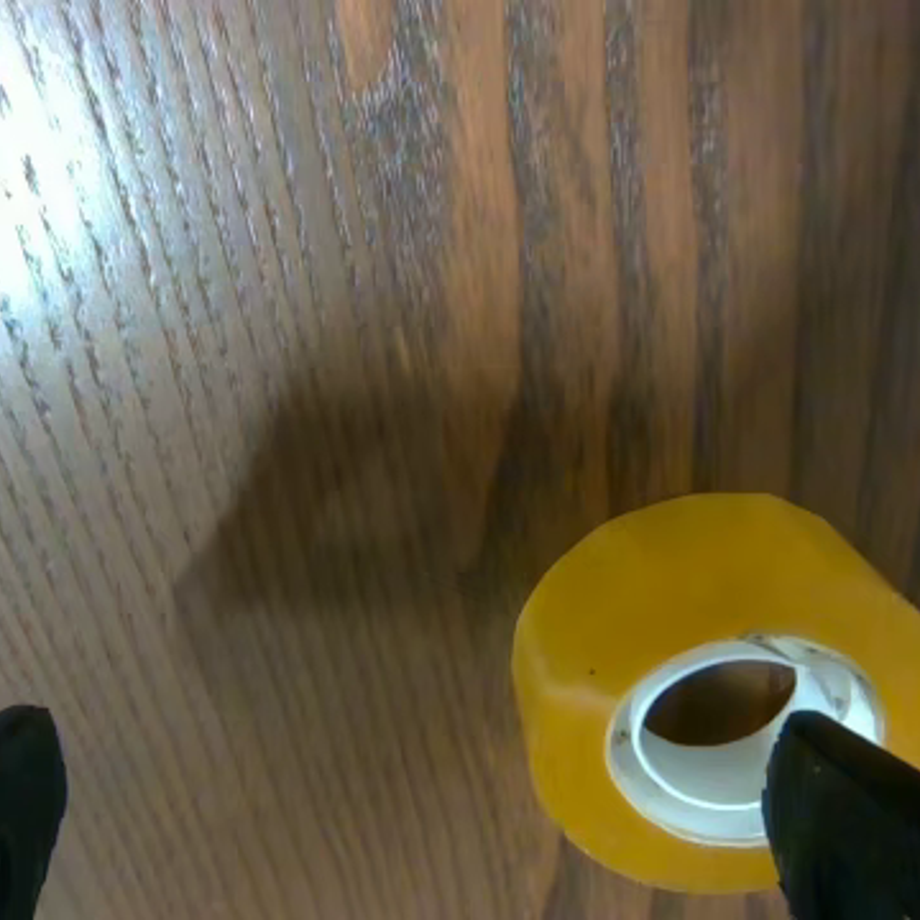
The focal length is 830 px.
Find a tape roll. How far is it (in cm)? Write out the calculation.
Position in the image: (716, 578)
Edges: (541, 804), (874, 576)
Span in the image = √((874 − 541)² + (804 − 576)²) = 404 px
Physical span ≈ 5.2 cm
Depth = focal length × physical span / span in the image = 830 × 5.2 / 404 = 10.7 cm
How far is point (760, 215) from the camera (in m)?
0.097
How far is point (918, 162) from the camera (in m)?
0.094
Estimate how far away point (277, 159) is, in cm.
9.3
